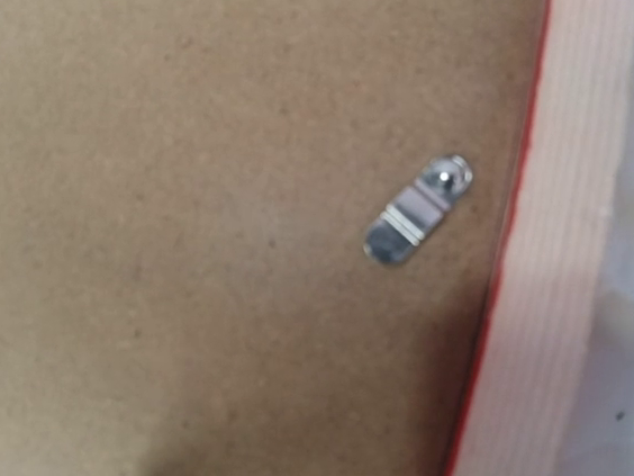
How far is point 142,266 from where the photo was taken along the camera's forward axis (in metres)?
0.12

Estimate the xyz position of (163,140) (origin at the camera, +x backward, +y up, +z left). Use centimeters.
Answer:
(-12.7, 2.2, 3.5)

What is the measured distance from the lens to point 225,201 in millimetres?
124

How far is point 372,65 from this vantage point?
0.13 metres

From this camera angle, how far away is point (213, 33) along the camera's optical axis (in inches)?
5.15

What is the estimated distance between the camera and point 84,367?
0.12 m

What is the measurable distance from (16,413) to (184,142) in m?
0.07

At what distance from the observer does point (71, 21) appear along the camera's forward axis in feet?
0.44

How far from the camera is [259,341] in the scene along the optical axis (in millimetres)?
120

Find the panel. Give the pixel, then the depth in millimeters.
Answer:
(217, 181), 125 millimeters

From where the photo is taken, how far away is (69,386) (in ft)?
0.40

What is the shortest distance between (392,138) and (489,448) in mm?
69

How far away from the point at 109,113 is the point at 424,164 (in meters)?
0.07

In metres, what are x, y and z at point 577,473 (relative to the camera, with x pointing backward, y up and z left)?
(-0.108, -0.049, -0.054)

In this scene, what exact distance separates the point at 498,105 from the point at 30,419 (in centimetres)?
13.0
